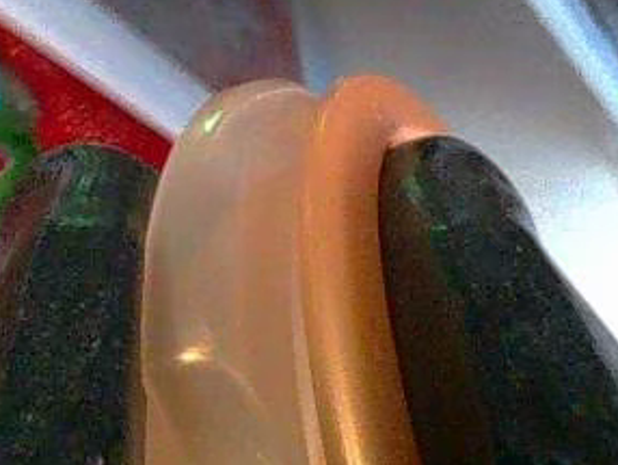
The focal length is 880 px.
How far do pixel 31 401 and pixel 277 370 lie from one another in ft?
0.071

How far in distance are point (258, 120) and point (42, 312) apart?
0.130 ft

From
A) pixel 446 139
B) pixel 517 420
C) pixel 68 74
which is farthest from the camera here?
pixel 68 74

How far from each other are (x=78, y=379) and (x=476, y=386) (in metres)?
0.028

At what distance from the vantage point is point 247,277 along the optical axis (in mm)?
80

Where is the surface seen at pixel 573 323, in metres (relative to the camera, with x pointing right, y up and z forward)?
(0.019, -0.007, 0.070)

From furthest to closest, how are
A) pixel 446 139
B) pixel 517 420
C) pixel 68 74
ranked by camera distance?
1. pixel 68 74
2. pixel 446 139
3. pixel 517 420

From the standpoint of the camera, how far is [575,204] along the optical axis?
1.297 feet

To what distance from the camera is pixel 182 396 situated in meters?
0.076

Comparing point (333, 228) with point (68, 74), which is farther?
point (68, 74)

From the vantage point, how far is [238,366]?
0.244ft

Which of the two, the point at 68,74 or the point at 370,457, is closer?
the point at 370,457

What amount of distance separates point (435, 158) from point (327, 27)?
0.418 meters

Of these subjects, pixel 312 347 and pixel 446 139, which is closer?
pixel 312 347

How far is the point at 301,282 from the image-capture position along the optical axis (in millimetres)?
78

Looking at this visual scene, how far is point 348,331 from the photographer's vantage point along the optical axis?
74 millimetres

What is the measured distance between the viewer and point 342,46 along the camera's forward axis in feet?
1.585

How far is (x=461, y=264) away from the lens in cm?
7.4

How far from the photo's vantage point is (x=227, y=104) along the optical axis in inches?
4.00

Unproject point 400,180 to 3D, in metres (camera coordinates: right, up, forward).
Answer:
(0.009, 0.005, 0.087)

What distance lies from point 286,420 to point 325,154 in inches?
1.07

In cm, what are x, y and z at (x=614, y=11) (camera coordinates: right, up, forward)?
(11.5, 8.4, 34.5)
